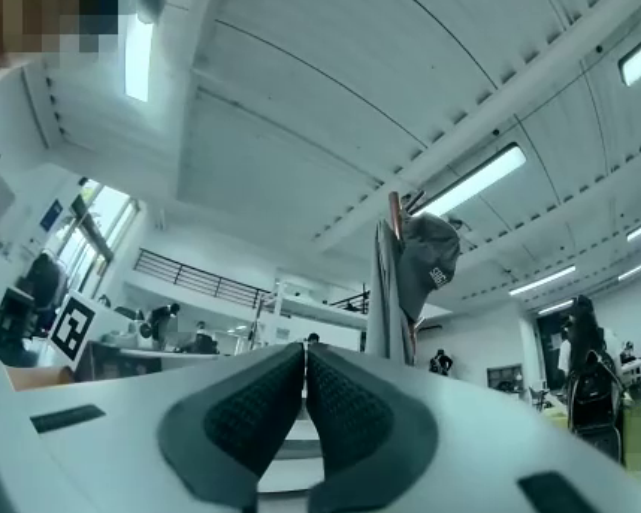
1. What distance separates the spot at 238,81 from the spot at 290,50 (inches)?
18.8 in
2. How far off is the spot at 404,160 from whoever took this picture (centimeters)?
192.3 cm
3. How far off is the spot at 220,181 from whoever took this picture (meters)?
2.345 m
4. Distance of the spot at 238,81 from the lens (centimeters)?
132.6 cm
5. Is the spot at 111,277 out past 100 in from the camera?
Yes
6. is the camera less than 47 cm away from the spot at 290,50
No
